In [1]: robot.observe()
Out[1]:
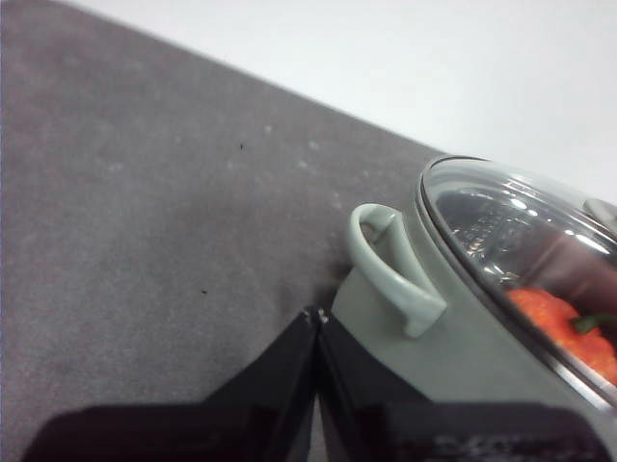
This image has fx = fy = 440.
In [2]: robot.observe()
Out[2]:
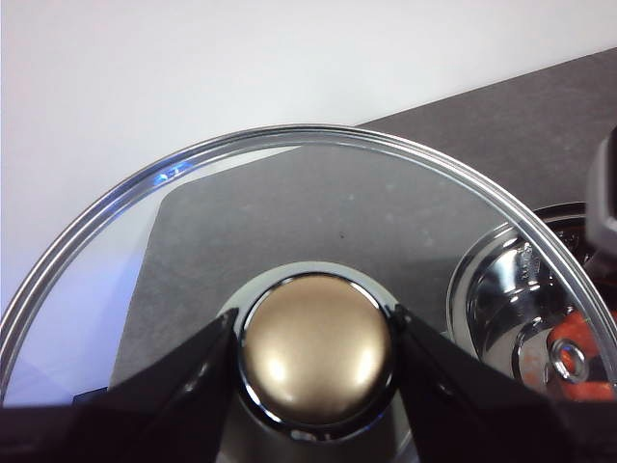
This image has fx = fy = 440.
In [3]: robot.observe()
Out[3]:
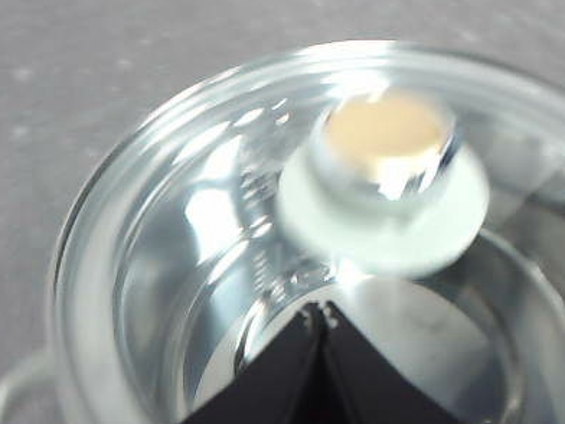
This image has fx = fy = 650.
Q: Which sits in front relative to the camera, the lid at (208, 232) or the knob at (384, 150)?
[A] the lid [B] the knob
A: [B]
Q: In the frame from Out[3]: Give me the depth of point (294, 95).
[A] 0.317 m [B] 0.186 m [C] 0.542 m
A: [A]
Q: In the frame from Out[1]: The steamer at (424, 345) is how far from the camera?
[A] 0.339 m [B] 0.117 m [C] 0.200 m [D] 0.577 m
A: [C]
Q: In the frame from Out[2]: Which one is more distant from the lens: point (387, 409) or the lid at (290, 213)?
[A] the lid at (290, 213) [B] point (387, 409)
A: [A]
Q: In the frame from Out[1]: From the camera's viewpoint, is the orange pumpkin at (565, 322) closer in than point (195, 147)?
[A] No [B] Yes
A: [B]
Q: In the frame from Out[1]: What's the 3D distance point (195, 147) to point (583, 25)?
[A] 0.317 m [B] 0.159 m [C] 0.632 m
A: [C]
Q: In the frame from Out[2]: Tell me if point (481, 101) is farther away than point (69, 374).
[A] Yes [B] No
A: [B]
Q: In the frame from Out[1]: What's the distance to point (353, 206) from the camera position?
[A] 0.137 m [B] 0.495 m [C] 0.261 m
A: [B]
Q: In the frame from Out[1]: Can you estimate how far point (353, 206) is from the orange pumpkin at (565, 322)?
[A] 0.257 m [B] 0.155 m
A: [A]
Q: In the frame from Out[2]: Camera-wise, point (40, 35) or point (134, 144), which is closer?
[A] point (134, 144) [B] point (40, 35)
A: [B]
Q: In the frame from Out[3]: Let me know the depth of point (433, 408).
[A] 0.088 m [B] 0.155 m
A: [A]
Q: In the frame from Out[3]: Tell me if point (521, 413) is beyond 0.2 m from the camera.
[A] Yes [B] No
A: [A]
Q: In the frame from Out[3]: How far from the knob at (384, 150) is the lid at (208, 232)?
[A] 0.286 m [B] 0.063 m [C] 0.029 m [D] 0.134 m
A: [D]
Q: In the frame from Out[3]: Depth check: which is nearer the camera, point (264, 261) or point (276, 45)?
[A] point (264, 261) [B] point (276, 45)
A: [A]
